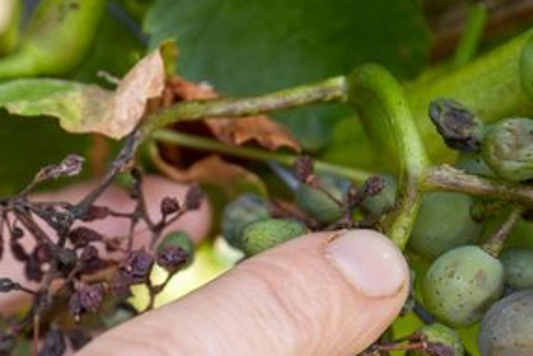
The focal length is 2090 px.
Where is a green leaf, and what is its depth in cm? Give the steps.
Position in the image: (297, 21)
Opposite edges: (151, 36), (420, 10)
Size in the image = sqrt((420 - 151)^2 + (36 - 10)^2) = 270 px
Actual size ≈ 4.3 cm
Distance = focal length * actual size / size in the image = 2090 * 4.3 / 270 = 33.3 cm
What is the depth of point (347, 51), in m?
0.331
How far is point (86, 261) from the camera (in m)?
0.272
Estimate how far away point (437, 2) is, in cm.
34.3
